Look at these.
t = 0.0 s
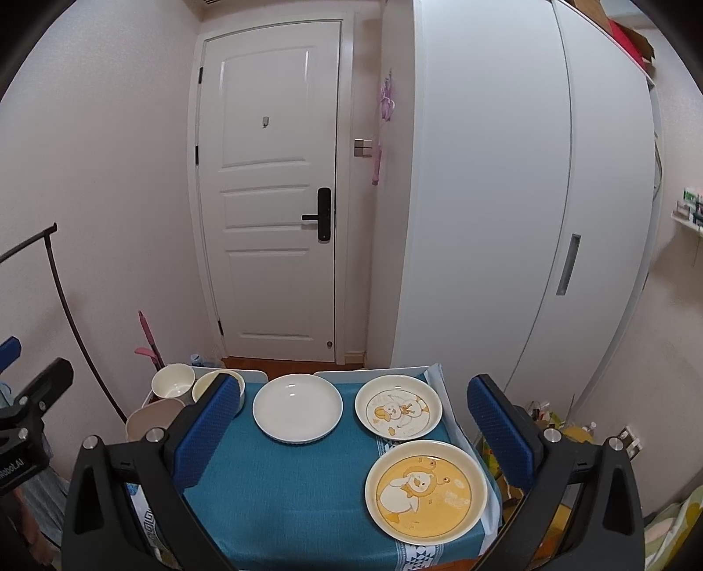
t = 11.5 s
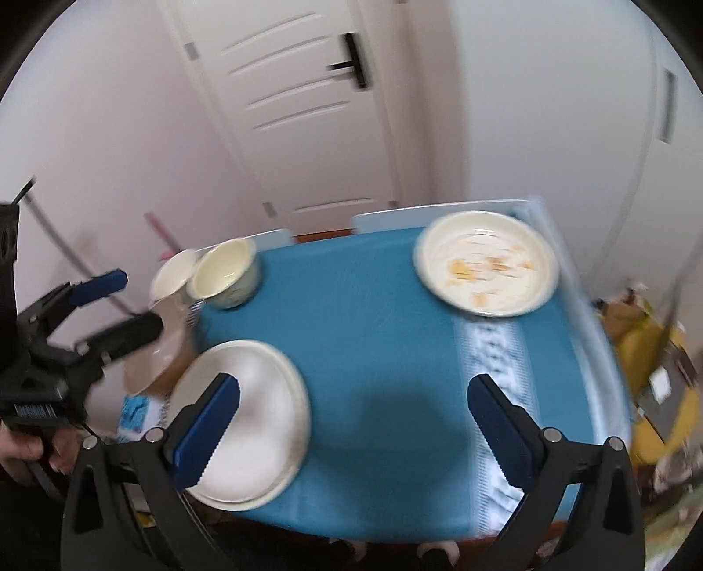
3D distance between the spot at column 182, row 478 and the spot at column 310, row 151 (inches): 56.3
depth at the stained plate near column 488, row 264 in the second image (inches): 12.7
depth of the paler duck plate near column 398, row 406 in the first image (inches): 21.0
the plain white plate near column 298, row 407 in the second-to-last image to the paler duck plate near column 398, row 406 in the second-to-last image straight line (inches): 8.3
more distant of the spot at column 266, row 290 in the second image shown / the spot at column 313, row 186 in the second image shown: spot at column 313, row 186 in the second image shown
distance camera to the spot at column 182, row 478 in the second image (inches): 2.2
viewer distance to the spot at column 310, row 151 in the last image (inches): 48.4
